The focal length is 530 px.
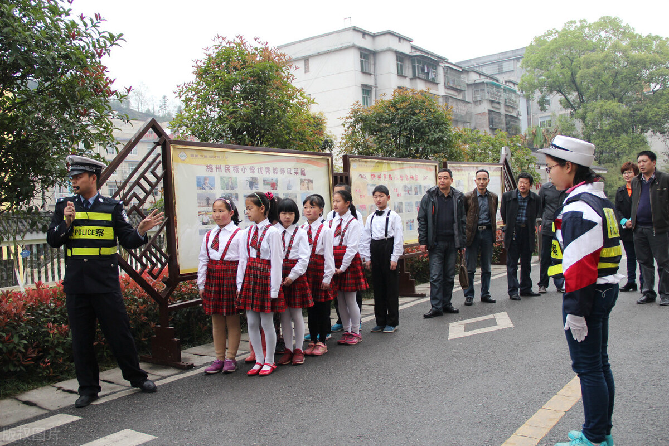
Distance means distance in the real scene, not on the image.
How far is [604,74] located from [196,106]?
4660 centimetres

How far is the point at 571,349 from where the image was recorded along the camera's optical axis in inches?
121

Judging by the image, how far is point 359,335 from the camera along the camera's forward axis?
5.99 meters

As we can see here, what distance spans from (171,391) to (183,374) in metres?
0.47

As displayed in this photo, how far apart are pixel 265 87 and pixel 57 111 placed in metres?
4.17

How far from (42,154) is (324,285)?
316 cm

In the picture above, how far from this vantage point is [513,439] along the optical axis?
3230mm

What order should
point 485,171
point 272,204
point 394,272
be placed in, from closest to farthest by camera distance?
point 272,204, point 394,272, point 485,171

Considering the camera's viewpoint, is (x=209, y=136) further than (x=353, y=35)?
No

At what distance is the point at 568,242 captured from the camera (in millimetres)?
3016

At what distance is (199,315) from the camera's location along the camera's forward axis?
6.30 metres

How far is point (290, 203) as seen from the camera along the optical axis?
519cm

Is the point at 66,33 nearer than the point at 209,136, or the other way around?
the point at 66,33

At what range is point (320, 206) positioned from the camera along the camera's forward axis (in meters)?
5.69

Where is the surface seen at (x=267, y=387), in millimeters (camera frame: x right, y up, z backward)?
(-578, -1413, -4520)

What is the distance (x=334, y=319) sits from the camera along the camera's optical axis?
23.9 feet

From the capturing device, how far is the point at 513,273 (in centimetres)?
808

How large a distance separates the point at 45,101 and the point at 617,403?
560 centimetres

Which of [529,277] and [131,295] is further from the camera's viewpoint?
[529,277]

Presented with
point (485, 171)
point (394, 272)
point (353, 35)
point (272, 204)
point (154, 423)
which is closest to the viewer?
point (154, 423)

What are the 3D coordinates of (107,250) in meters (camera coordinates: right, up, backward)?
(-1.94, -0.23, -4.51)

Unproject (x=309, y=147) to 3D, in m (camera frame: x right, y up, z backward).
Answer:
(-0.49, 1.45, -10.11)

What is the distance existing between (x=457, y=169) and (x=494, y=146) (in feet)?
24.2
